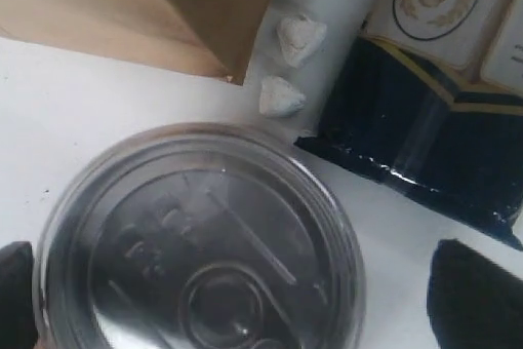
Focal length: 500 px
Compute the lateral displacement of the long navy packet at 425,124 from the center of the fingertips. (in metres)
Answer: Right 0.077 m
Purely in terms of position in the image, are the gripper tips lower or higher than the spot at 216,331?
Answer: Higher
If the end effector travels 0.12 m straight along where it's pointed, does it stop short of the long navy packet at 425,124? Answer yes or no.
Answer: No
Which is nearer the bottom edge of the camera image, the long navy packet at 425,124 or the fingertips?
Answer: The fingertips
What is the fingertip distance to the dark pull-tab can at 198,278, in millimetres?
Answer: Approximately 9 mm
